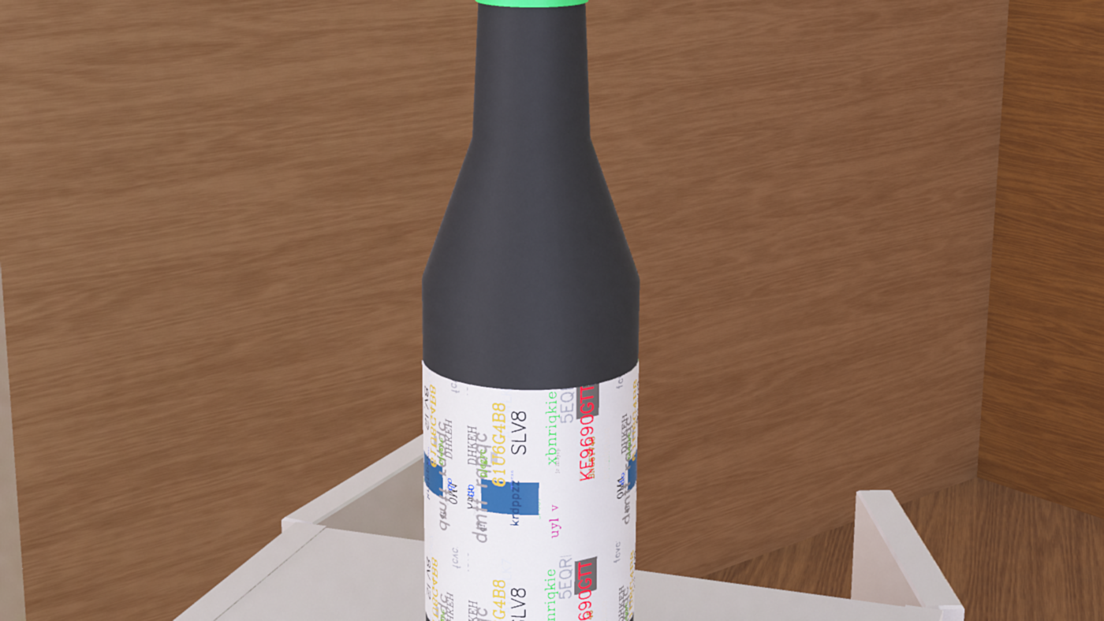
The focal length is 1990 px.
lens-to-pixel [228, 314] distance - 3.1 m
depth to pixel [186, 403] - 3.1 m
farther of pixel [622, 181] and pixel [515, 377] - pixel [622, 181]
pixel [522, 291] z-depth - 0.5 m
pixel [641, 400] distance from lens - 3.8 m
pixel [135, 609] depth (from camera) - 3.1 m
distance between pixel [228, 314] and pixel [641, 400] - 1.0 m
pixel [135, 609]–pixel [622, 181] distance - 1.2 m
